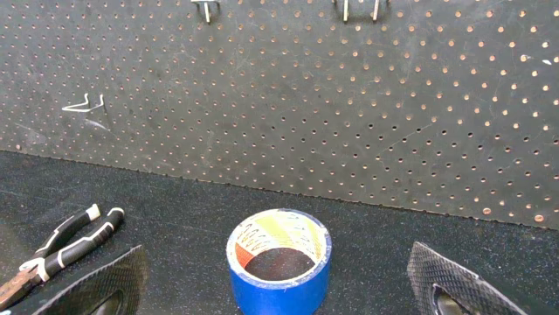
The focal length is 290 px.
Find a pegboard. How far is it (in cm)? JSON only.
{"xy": [390, 112], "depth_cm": 31.0}
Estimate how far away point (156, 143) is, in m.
0.416
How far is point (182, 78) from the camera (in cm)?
36.3
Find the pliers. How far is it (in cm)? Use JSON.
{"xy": [53, 257], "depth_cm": 28.5}
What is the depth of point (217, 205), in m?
0.373
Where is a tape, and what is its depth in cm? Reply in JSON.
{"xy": [278, 227], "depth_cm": 28.4}
